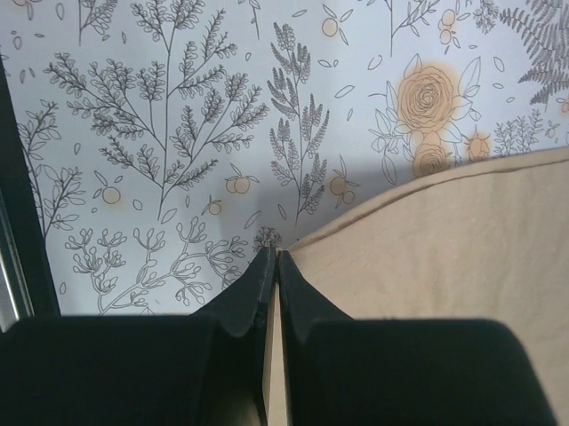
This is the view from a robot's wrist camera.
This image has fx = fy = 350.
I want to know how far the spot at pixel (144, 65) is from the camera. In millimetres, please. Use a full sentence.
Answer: The distance between the lens and the spot at pixel (144, 65) is 170 mm.
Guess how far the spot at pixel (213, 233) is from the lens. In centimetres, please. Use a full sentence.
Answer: The distance between the lens and the spot at pixel (213, 233) is 20.3 cm.
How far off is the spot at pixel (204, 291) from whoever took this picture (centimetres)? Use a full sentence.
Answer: The spot at pixel (204, 291) appears at a camera distance of 21.1 cm.
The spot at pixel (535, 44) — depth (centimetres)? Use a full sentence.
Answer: The range from the camera to the spot at pixel (535, 44) is 22.7 cm.
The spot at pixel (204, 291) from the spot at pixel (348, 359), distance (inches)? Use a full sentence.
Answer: The straight-line distance between the spot at pixel (204, 291) and the spot at pixel (348, 359) is 7.5 in.
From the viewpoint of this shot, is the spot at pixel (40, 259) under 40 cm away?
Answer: Yes
